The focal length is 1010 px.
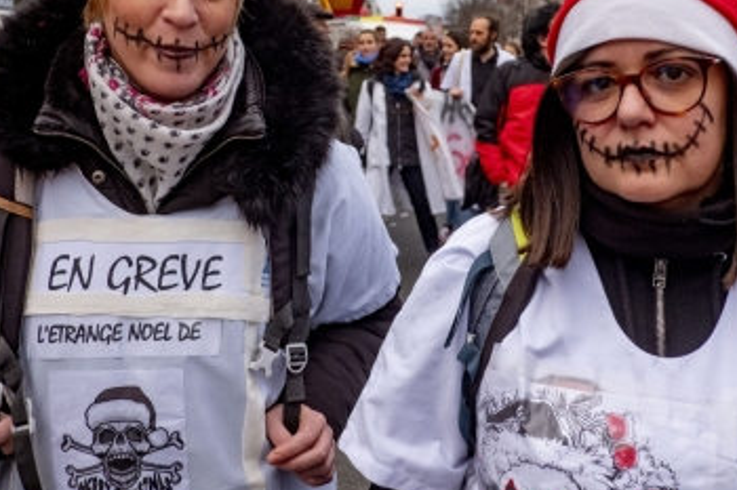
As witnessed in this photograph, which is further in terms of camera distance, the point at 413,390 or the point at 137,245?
the point at 137,245

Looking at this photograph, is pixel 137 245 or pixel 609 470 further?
pixel 137 245

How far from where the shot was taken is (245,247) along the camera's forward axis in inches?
76.4

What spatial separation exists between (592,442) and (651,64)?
0.58 meters

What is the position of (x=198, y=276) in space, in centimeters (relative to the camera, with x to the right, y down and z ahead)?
(-31, 6, 192)

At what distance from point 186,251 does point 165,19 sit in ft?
1.42

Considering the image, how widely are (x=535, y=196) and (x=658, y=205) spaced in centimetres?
20

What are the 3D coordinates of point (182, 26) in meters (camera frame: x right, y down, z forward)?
(-0.35, -0.41, 1.90)

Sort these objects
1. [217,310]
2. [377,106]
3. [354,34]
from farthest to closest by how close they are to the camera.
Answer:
1. [354,34]
2. [377,106]
3. [217,310]

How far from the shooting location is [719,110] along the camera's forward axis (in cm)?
152

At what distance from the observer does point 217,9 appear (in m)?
1.95

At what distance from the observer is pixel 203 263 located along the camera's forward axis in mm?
1930

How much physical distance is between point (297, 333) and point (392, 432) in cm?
37

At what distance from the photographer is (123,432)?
190 cm

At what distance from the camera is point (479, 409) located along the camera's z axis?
1.59 m

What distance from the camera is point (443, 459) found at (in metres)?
1.63

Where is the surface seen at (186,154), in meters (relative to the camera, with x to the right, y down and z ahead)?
(-0.34, -0.17, 1.92)

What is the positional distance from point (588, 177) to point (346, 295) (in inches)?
26.0

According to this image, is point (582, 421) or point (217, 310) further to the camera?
point (217, 310)

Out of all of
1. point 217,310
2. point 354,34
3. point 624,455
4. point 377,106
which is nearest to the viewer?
point 624,455

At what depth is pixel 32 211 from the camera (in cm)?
192

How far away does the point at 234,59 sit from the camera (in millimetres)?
2027

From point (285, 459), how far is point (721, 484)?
0.82 meters
